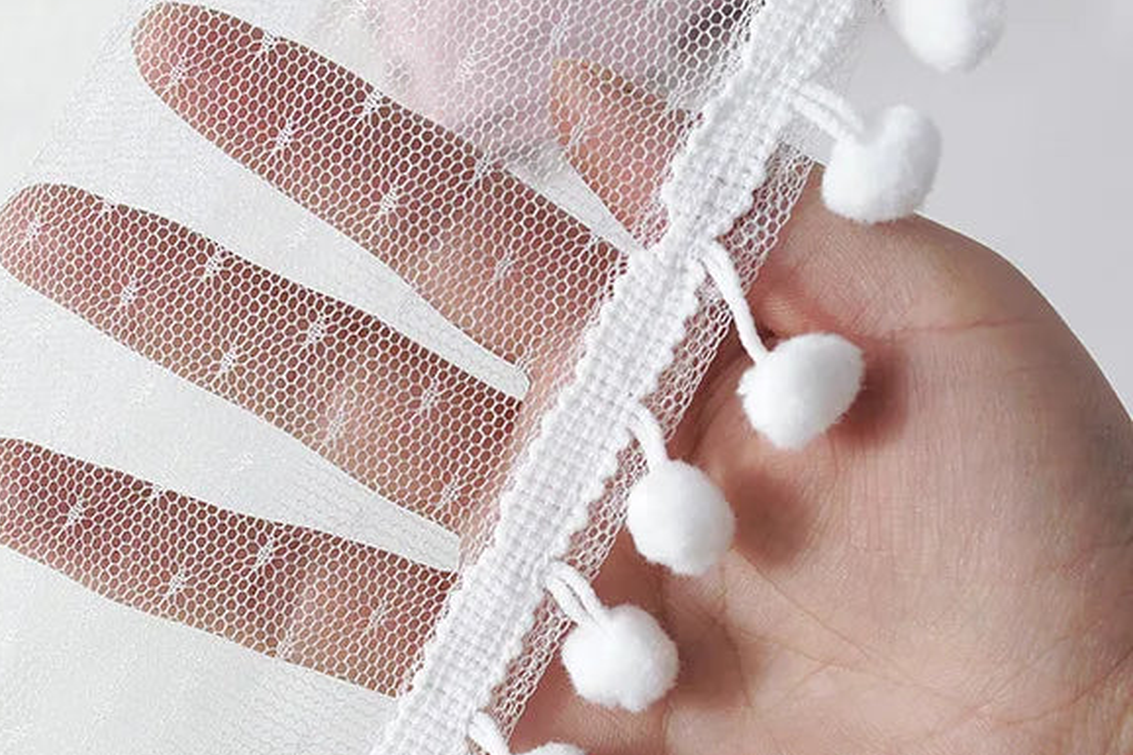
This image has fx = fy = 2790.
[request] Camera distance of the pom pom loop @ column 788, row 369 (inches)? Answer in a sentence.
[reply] From where the picture was taken, the pom pom loop @ column 788, row 369 is about 14 in away.
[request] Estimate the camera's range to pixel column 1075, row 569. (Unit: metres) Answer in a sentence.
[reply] Pixel column 1075, row 569 is at a depth of 0.40 m.
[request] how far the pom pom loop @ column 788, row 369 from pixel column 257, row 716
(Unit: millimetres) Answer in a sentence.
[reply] Taking depth into account, the pom pom loop @ column 788, row 369 and pixel column 257, row 716 are 90 mm apart.
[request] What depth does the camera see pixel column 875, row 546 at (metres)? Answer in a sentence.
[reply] Relative to the camera, pixel column 875, row 546 sits at a depth of 0.39 m.
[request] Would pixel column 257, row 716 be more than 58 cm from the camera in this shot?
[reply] no
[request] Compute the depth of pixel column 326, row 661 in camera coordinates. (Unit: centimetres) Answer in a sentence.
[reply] The depth of pixel column 326, row 661 is 39 cm.
